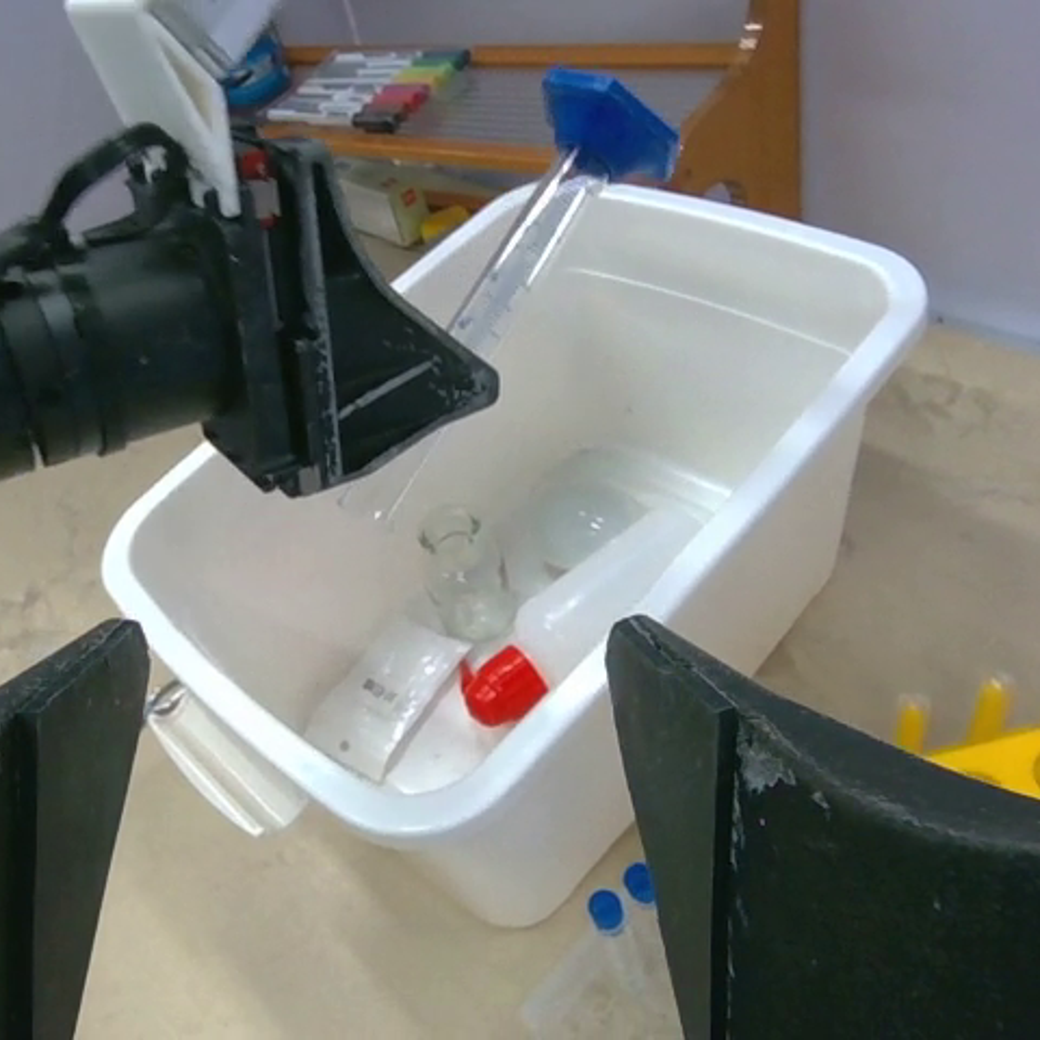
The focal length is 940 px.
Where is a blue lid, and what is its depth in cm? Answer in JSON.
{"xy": [601, 118], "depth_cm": 31.2}
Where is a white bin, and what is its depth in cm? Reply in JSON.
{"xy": [716, 330], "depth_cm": 48.2}
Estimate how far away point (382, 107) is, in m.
0.674
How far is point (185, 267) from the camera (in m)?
0.243
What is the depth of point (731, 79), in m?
0.523
